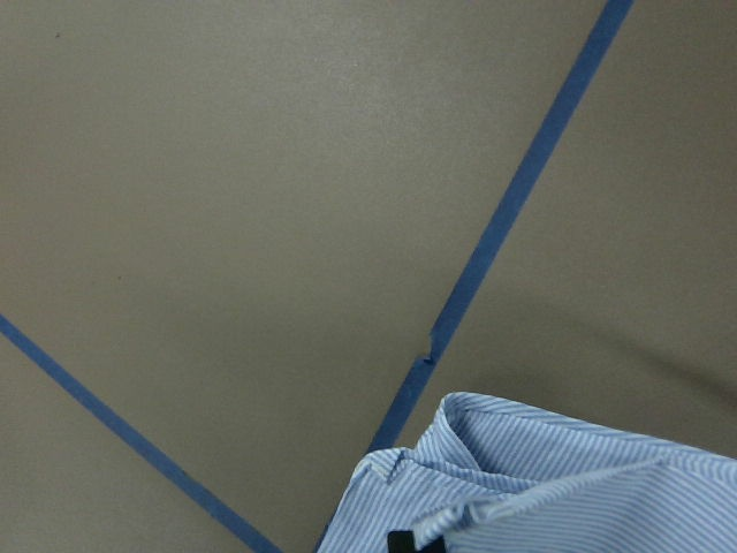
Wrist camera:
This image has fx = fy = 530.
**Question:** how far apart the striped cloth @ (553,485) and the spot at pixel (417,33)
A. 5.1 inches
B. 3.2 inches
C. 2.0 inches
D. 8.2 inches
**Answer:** D. 8.2 inches

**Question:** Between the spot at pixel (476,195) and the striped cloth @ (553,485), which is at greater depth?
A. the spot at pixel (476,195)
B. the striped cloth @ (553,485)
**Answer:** A. the spot at pixel (476,195)

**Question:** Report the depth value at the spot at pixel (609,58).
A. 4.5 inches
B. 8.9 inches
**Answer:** B. 8.9 inches

